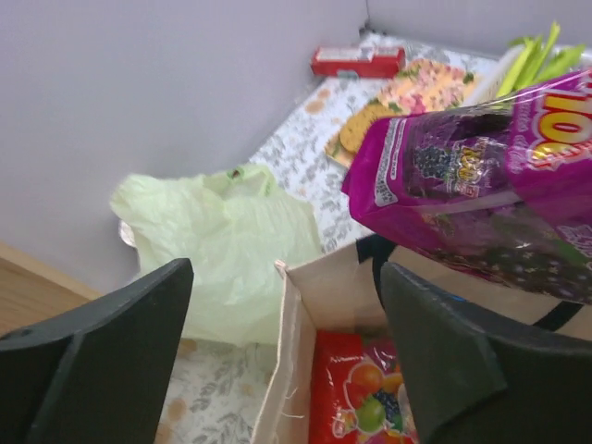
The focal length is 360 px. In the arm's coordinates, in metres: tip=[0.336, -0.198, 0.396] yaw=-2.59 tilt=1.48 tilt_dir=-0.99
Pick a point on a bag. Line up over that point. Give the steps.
Bag: at (231, 221)
Going straight down, the gripper lands at: (358, 395)
Error right in the image ≈ -0.110 m
Error up in the image ≈ 0.158 m
Image right, in the arm's axes = (cos(yaw), sin(yaw)) = (cos(-2.59), sin(-2.59)) = (-0.852, -0.524)
Image up, in the arm's axes = (-sin(yaw), cos(yaw)) = (0.524, -0.852)
Move = error right * image right + error up * image up = -0.110 * (-0.852, -0.524) + 0.158 * (0.524, -0.852) = (0.177, -0.077) m
Target = tip + move = (0.336, -0.198) + (0.177, -0.077) = (0.513, -0.275) m
Length of the move = sqrt(0.177^2 + (-0.077)^2) = 0.193 m
Lined up to begin with (within 0.02 m)? 0.193 >= 0.02, so no
